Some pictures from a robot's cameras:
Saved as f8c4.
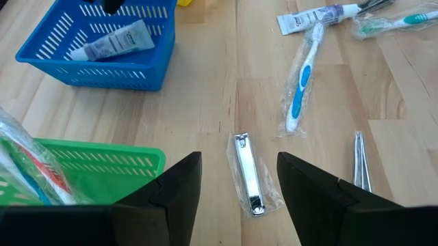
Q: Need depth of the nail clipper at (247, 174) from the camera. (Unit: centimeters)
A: 20.9
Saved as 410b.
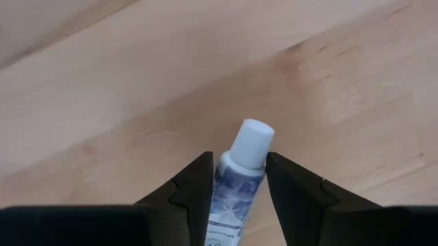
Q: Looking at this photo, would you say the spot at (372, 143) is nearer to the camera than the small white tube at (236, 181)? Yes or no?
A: no
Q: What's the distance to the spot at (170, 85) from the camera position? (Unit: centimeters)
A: 11.1
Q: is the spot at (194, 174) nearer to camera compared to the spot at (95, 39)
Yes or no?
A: yes
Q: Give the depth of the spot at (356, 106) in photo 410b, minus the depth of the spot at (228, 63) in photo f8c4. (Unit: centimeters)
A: -16.6
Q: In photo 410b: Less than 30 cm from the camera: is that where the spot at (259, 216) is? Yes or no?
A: yes
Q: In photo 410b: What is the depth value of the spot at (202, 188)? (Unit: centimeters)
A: 7.9
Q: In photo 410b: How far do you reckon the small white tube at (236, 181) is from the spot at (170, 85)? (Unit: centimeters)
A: 5.7
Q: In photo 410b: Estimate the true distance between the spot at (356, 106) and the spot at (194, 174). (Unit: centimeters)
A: 9.4
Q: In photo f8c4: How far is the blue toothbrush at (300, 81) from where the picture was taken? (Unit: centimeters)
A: 25.4
